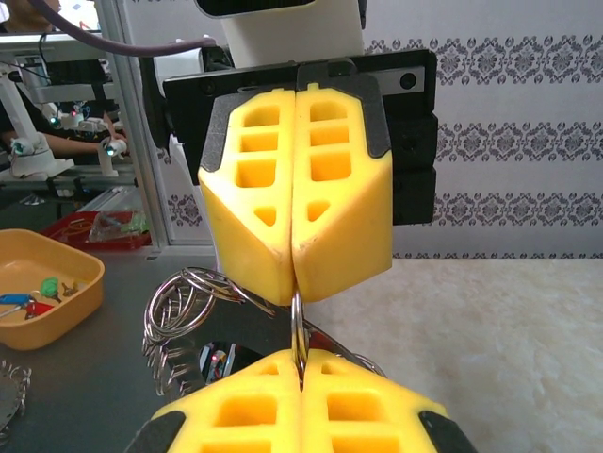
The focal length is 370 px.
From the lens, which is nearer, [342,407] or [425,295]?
[342,407]

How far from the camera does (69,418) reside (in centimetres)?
42.0

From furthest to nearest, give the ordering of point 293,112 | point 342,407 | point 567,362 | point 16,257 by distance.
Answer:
point 16,257 > point 567,362 > point 293,112 > point 342,407

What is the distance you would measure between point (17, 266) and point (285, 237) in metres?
0.77

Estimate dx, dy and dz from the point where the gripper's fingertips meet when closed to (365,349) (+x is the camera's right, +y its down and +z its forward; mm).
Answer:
(86, 126, 410)

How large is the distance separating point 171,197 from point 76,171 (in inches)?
25.26

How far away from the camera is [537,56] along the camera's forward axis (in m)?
0.59

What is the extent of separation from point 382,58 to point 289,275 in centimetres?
9.8

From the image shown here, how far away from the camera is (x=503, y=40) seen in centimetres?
58.6

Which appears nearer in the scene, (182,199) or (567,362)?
(567,362)

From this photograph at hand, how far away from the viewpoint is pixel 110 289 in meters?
0.64

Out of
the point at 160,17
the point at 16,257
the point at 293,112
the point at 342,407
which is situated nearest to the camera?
the point at 342,407

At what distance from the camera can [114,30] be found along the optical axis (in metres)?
0.58

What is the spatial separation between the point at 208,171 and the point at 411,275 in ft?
1.99

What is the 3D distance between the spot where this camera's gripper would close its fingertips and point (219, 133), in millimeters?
70

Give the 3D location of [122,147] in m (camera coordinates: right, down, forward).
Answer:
(-0.540, -0.249, 1.108)

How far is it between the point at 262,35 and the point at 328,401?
0.421 feet

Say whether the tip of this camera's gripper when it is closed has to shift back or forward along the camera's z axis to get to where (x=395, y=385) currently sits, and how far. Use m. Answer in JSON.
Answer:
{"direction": "back", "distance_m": 0.021}

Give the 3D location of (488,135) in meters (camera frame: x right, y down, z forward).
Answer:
(0.334, -0.170, 0.658)

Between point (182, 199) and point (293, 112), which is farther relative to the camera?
point (182, 199)

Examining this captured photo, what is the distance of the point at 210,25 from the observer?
1.948 feet

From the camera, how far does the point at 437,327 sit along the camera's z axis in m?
0.54

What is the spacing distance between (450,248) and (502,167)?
0.19m

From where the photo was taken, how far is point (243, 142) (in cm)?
10.5

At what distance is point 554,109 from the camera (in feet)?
2.08

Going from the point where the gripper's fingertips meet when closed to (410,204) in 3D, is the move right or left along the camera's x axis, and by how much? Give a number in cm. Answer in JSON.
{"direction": "right", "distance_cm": 4.4}

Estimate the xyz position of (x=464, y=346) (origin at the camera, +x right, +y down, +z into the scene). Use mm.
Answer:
(221, 158, 502)
